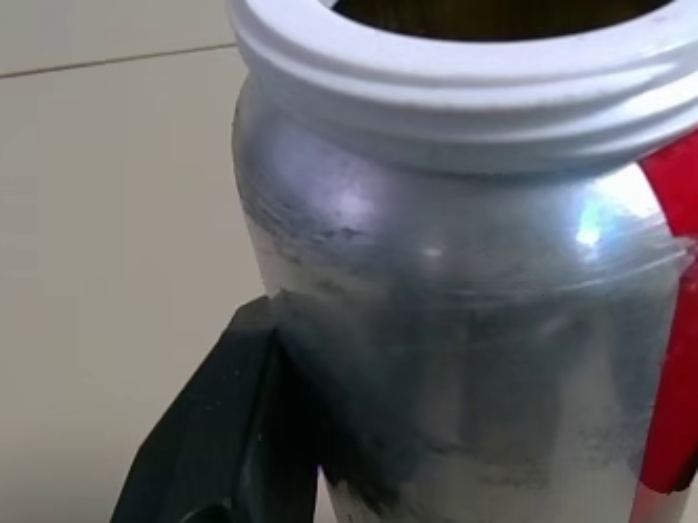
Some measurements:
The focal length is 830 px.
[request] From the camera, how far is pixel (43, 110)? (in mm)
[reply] 366
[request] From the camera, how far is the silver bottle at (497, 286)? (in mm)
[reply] 67
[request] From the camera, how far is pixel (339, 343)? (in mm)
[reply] 80
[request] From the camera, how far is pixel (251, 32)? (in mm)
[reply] 71
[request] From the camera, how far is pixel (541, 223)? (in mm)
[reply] 65
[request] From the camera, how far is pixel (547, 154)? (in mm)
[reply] 62
